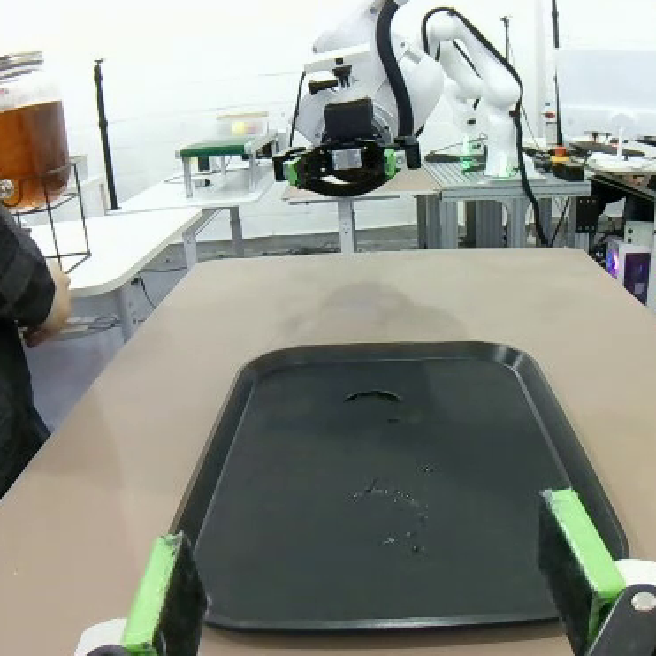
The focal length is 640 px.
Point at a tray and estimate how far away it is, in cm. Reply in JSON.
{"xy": [388, 495], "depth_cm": 41.1}
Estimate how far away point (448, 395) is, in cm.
53.0
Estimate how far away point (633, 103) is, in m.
2.166
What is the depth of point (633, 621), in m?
0.084
